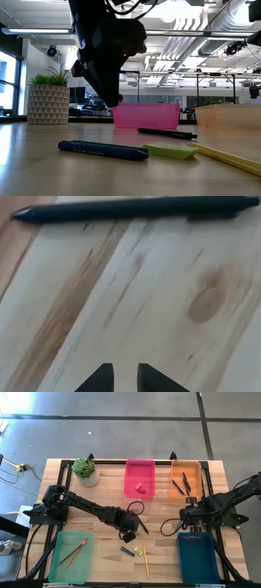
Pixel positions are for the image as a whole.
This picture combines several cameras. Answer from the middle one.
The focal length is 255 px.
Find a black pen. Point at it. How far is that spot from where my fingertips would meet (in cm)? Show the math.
Where the fingertips would meet: pixel (129, 376), depth ≈ 11.0 cm
Black pen: pixel (136, 208), depth ≈ 14.6 cm
Forward = object depth - fingertip depth = 14.6 - 11.0 = 3.6 cm
Right of the fingertips ≈ 0.7 cm
Down from the fingertips ≈ -9.1 cm
Total distance = √(forward² + right² + down²) = √(3.6² + 0.7² + (-9.1)²) = 9.8 cm
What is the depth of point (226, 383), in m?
0.161
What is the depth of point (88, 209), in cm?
14.5
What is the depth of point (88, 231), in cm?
15.1
